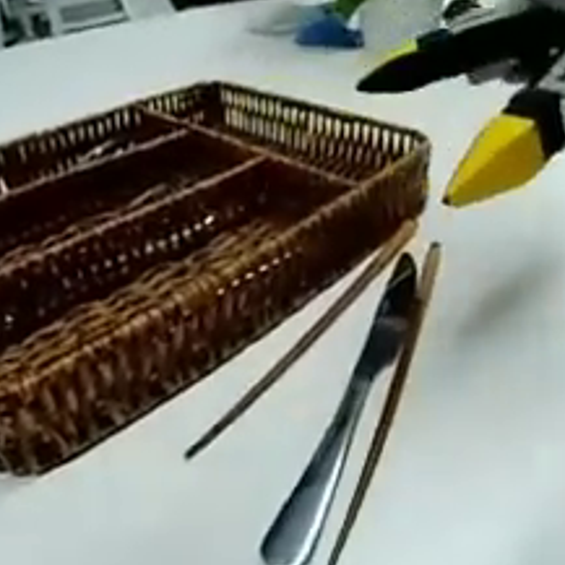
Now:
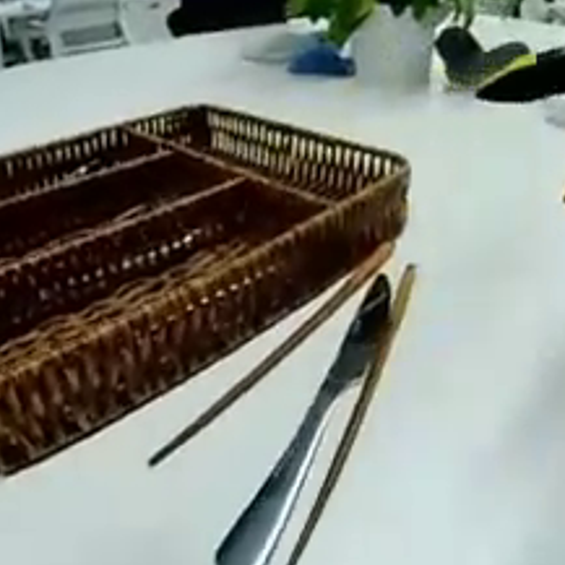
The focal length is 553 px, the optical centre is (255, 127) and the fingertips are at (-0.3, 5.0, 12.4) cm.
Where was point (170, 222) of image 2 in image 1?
[192, 205]
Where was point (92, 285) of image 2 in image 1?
[115, 271]
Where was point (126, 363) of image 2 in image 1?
[158, 353]
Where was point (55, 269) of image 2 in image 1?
[78, 256]
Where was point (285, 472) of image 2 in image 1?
[323, 460]
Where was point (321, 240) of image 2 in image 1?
[346, 221]
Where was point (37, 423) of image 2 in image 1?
[71, 419]
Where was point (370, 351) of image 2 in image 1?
[402, 332]
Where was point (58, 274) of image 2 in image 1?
[81, 261]
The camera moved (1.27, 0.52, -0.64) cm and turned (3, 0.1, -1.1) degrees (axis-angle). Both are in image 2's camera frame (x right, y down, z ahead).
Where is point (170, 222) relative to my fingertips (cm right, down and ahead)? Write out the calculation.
Same point in image 1: (192, 205)
Lens distortion: small
With the camera's turn undone = (192, 205) rotated by (-3, -0.1, 1.1) degrees = (189, 234)
Shift in x = 189 − 170 = 19 px
Pixels from centre = 189 − 255 = -66 px
Depth = (focal length × move right − pixels from centre × move ahead) / shift = (553 × 1.27 − (-66) × (-0.64)) / 19 = (702.31 − 42.24) / 19 = 660.07 / 19 = 34.7 cm
Right of the camera ≈ -5.4 cm
Down from the camera ≈ 6.1 cm
From the fingertips = (right, down, depth) − fingertips = (-5.4, 6.1, 34.7) − (-0.3, 5.0, 12.4) = (-5.1, 1.1, 22.3) cm
Between the fingers? no
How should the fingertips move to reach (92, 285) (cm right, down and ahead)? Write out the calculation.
Same point in image 1: (115, 271)
Lens distortion: too large to triangulate
Depth ≈ 30.1 cm
Right of the camera ≈ -9.5 cm
Down from the camera ≈ 9.1 cm
From the fingertips = (right, down, depth) − fingertips = (-9.5, 9.1, 30.1) − (-0.3, 5.0, 12.4) = (-9.2, 4.1, 17.7) cm
Between the fingers? no
